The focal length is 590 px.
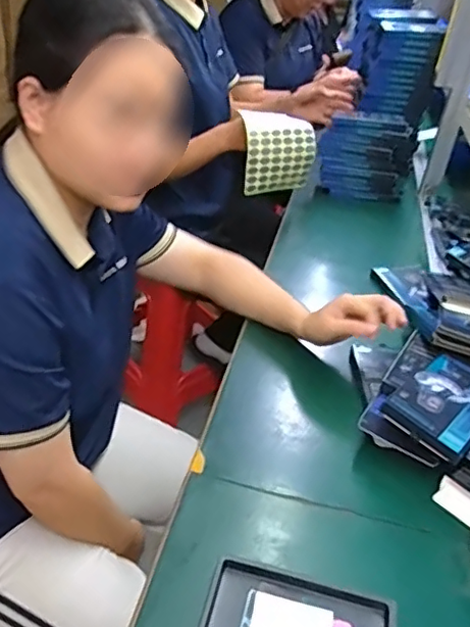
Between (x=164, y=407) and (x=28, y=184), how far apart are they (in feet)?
3.512

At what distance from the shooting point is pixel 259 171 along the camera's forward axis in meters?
1.171

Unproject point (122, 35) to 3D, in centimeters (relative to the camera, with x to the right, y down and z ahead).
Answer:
(-10.8, -26.7, 57.7)

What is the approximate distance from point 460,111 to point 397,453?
35.85 inches

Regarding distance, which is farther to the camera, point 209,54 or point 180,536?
point 209,54

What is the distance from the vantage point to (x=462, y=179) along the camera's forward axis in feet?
5.015

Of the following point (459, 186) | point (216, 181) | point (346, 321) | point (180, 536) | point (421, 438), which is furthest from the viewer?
point (459, 186)

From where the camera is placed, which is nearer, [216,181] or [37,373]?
[37,373]

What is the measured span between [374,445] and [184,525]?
0.833 feet

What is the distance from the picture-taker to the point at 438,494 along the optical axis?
637mm

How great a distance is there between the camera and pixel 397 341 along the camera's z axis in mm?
835

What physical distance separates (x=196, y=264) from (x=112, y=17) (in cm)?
39.7

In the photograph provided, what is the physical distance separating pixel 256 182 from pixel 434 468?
2.304 feet

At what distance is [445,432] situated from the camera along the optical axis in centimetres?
61.8

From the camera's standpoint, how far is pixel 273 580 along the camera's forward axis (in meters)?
0.526

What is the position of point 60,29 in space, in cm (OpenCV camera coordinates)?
(-16.8, -27.3, 57.5)

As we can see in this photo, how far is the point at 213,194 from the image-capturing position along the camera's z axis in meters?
1.360

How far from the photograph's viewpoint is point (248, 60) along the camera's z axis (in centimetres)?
171.3

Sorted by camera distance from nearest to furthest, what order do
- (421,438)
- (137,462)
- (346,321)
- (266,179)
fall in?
(421,438), (346,321), (137,462), (266,179)

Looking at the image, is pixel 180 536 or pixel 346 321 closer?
pixel 180 536

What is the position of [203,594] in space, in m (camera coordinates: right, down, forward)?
(-0.027, 0.241, 0.498)

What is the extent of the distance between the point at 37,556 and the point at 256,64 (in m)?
1.445

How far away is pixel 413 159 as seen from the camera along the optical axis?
1553 mm
